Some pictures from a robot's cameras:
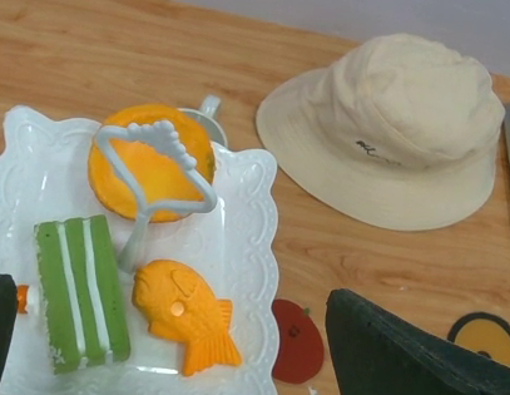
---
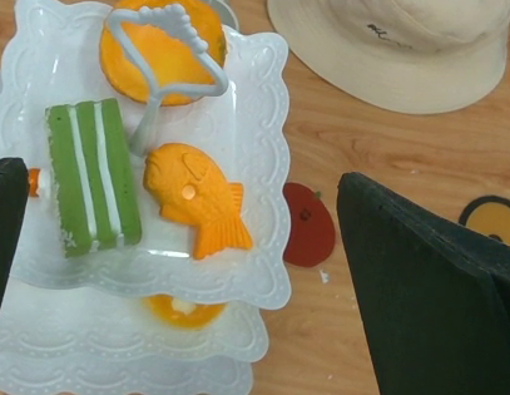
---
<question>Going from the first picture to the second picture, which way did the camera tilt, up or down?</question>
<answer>Down</answer>
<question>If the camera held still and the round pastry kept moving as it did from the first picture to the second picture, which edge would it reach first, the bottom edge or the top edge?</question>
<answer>The top edge</answer>
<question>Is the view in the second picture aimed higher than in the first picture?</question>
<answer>No</answer>
